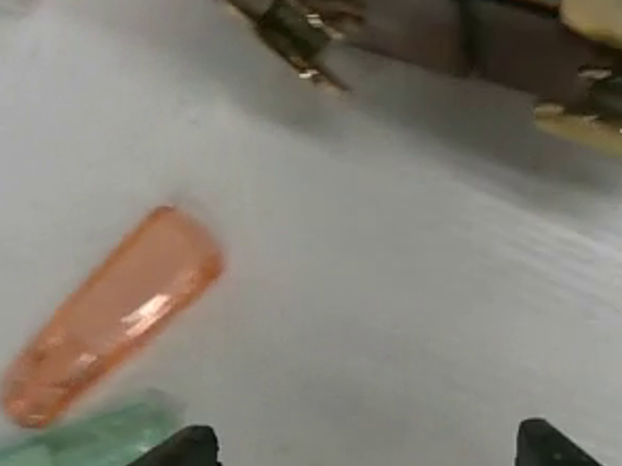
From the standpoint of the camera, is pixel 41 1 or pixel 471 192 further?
pixel 41 1

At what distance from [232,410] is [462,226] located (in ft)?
0.295

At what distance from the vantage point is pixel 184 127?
0.268 metres

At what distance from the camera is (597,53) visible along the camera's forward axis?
0.610ft

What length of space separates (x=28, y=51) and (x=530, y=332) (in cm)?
18.0

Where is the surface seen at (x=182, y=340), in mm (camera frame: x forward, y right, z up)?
(262, -40, -34)

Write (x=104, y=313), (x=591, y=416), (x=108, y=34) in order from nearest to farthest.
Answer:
(x=591, y=416), (x=104, y=313), (x=108, y=34)

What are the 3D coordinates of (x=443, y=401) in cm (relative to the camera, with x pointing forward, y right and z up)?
(24.4, 4.0, -5.0)

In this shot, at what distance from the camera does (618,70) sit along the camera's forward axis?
0.622ft

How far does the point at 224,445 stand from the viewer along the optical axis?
257 millimetres

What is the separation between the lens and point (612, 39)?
0.143m

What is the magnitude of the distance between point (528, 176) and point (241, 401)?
110mm

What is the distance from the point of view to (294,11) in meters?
0.220

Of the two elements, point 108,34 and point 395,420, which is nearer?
point 395,420

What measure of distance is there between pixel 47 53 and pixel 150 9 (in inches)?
1.43

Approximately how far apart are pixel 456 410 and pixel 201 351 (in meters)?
0.081

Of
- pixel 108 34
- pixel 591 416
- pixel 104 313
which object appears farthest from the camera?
pixel 108 34

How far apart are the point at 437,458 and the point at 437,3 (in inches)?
5.07

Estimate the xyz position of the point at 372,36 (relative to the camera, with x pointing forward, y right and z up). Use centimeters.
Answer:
(23.5, 1.7, 5.3)

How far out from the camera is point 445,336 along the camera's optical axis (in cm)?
24.5

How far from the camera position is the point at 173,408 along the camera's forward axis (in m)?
0.261

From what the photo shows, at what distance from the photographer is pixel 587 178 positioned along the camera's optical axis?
0.788 feet

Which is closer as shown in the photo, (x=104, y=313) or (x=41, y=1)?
(x=104, y=313)
